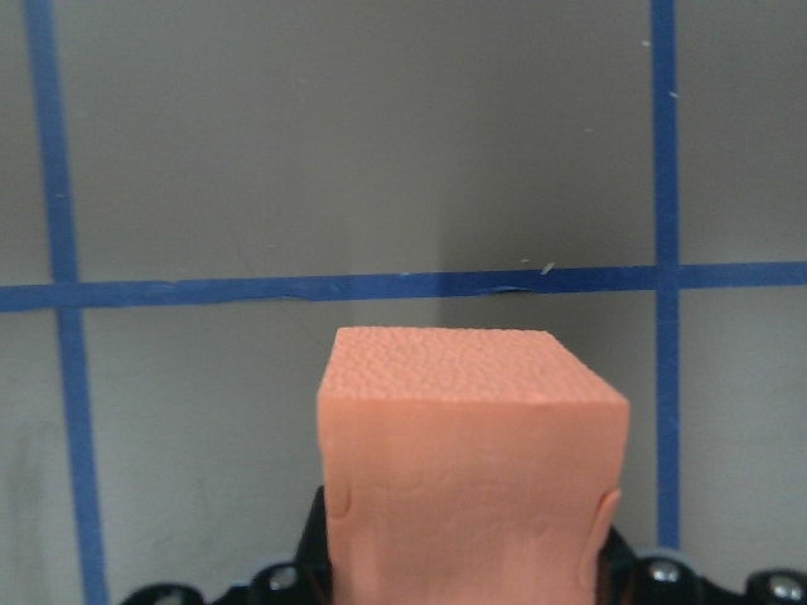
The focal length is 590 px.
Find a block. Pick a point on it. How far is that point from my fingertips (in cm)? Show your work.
Where the fingertips would meet: at (449, 515), depth ~ 16.0 cm
Block: at (472, 444), depth ~ 10.2 cm
Ahead = object depth - fingertip depth = 10.2 - 16.0 = -5.8 cm
Right of the fingertips ~ -0.1 cm
Down from the fingertips ~ -3.3 cm
Distance = sqrt(ahead**2 + right**2 + down**2) = sqrt((-5.8)**2 + (-0.1)**2 + (-3.3)**2) = 6.7 cm
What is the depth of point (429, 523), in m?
0.103
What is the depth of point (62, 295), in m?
0.220
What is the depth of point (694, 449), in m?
0.242
